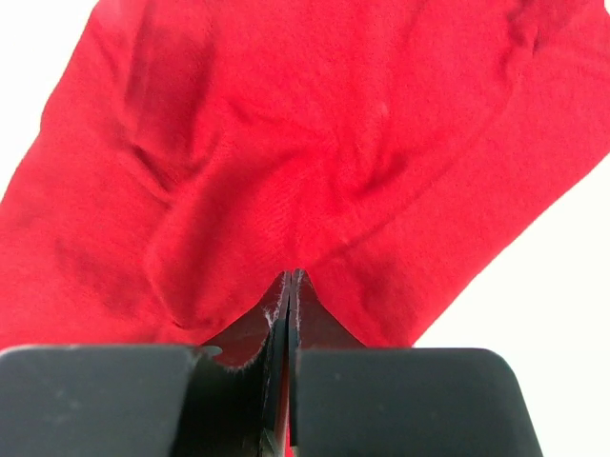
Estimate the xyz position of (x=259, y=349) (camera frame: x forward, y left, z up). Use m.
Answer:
(0.074, 0.009, -0.023)

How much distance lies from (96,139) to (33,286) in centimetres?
8.0

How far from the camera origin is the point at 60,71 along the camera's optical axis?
177mm

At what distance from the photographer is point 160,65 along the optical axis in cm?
18.0

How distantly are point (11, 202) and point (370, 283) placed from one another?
180 mm

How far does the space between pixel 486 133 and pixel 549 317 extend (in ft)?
0.357

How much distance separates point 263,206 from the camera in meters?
0.185

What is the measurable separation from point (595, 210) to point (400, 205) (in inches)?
4.46

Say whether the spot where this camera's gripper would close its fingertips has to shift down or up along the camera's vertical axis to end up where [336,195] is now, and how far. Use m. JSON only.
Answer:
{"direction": "up", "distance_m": 0.037}

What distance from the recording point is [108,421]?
0.099 ft

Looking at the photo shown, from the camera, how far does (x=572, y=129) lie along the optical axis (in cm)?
18.2

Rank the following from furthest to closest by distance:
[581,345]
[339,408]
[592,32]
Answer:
[581,345]
[592,32]
[339,408]

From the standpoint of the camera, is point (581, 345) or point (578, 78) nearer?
point (578, 78)

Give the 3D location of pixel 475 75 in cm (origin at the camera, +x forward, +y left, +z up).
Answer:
(17.9, -8.1, 7.5)

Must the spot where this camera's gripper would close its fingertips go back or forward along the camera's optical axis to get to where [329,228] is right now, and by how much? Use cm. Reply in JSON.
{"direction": "forward", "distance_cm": 3.4}

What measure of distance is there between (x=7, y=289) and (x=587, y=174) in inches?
11.64

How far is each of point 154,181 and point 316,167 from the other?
80mm

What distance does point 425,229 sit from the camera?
0.183 meters

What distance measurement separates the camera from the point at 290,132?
18.3cm

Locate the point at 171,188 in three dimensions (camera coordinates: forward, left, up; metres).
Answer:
(0.185, 0.067, 0.021)

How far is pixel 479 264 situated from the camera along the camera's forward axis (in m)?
0.187

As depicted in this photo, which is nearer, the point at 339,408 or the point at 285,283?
the point at 339,408

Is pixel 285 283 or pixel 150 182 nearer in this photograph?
pixel 285 283

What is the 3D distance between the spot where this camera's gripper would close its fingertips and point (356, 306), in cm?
5.2

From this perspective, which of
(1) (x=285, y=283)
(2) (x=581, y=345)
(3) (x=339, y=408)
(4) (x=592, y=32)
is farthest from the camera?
(2) (x=581, y=345)

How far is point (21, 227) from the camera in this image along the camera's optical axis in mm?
185

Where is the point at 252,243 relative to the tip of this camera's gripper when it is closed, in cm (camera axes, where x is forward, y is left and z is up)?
(3.7, 2.2, 1.3)
